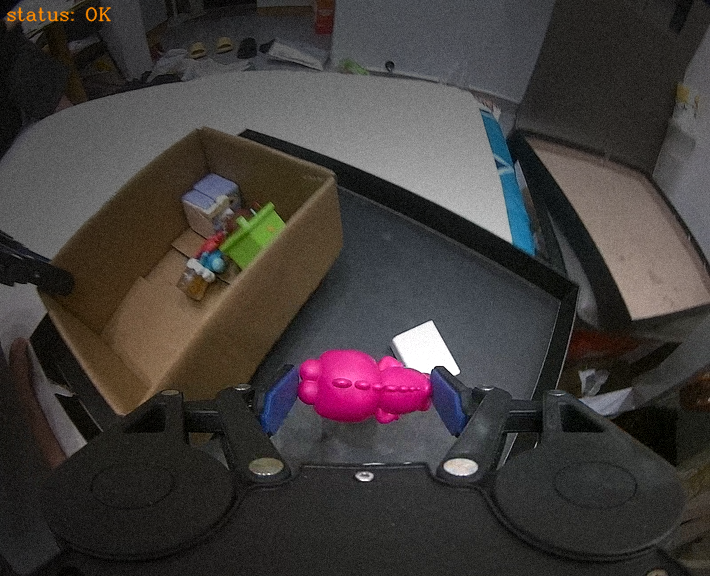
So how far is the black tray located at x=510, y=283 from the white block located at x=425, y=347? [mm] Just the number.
127

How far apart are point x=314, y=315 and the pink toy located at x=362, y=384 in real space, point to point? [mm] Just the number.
155

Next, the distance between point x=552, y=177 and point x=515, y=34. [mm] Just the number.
1225

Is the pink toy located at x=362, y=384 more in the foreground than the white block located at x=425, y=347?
yes

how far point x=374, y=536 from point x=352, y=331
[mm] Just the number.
239

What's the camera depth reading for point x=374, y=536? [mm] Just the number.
40

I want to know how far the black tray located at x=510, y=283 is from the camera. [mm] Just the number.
313

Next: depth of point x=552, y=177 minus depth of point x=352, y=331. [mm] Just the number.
115

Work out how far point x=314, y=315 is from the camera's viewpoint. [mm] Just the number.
284

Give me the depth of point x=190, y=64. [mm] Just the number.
1226

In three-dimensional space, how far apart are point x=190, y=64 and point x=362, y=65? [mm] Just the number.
900

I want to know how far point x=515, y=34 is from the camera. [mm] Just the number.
1012

